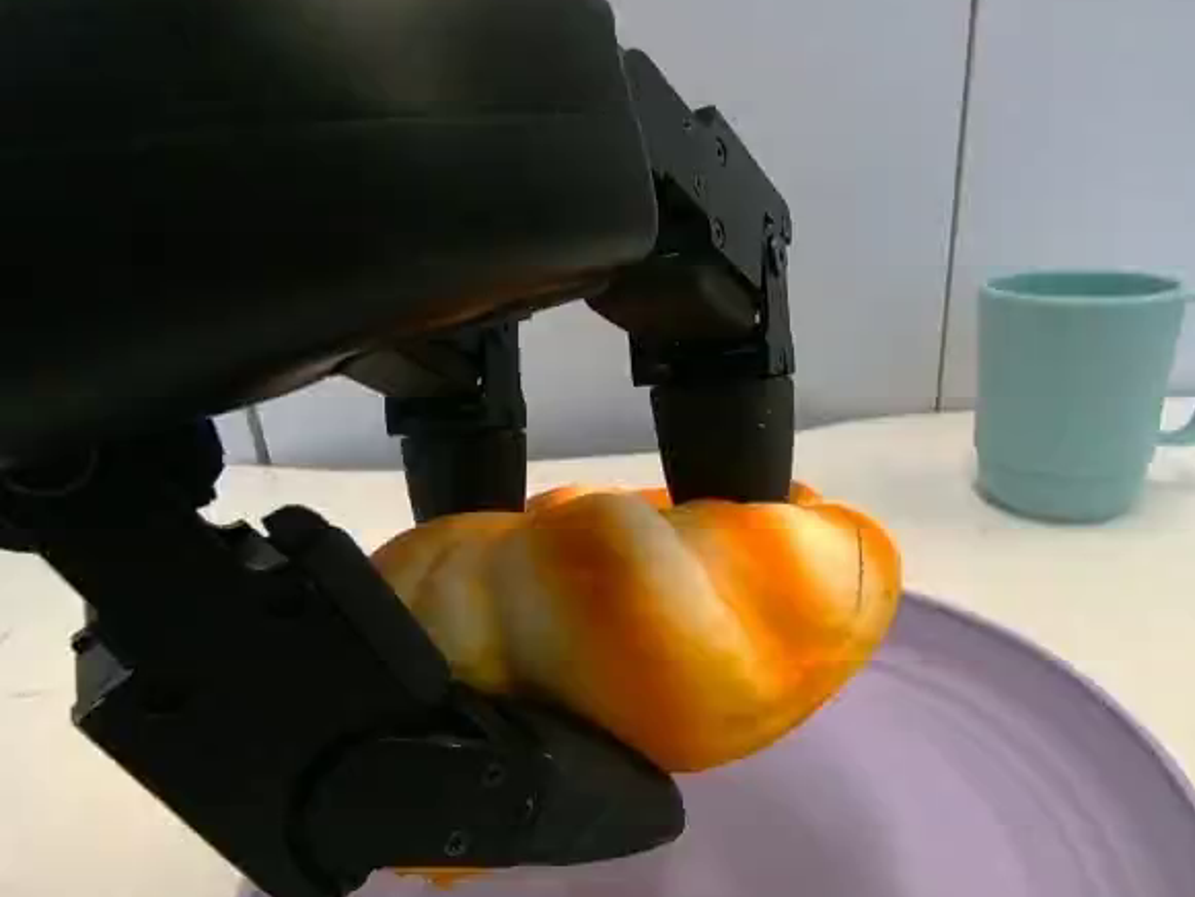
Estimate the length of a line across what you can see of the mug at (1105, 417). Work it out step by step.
Physical span ≈ 10.4 cm
Endpoints: (1102, 518), (1110, 271)
Span in pixels = sqrt((1110 - 1102)^2 + (518 - 271)^2) = 247 px
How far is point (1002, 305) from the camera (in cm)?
30.8
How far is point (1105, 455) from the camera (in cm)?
31.3
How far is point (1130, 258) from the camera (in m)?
0.426
